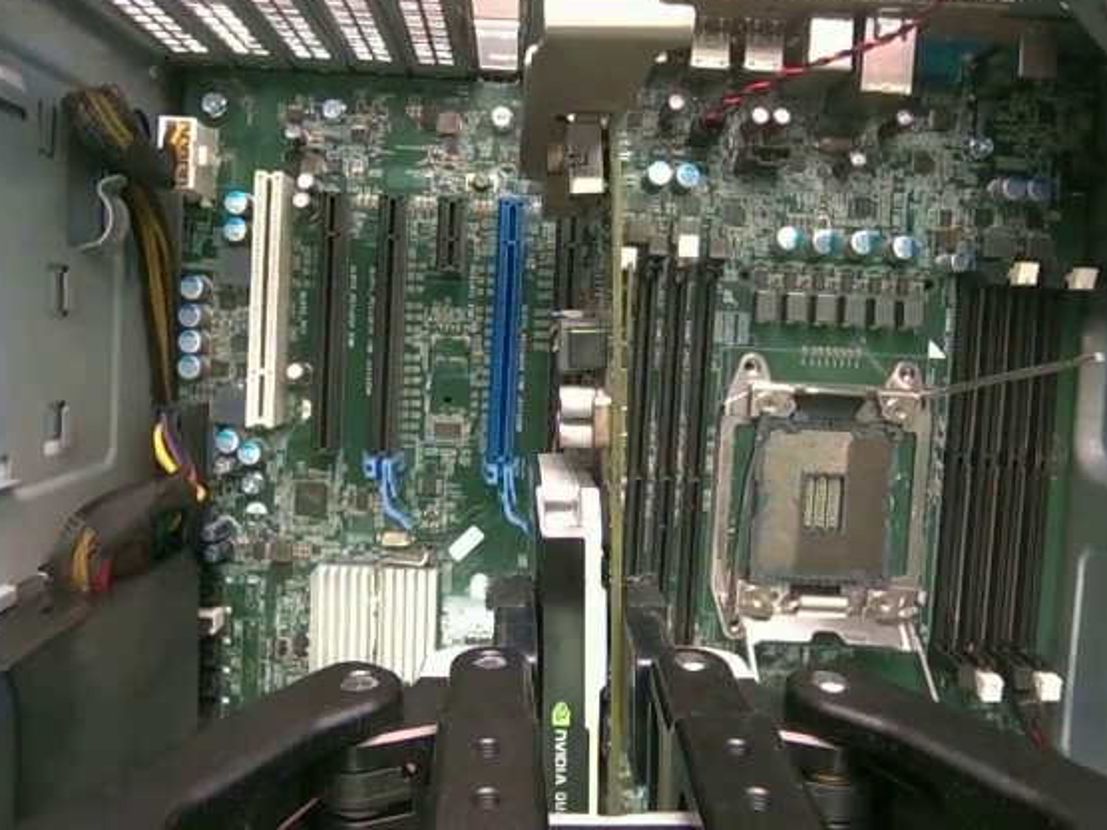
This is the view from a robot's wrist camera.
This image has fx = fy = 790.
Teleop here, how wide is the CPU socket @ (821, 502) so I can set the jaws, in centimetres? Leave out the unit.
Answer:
7.7
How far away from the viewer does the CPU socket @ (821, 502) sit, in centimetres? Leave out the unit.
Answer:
28.0
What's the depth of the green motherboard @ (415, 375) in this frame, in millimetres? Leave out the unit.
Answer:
277
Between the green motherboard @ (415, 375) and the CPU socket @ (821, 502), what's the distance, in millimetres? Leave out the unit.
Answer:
152
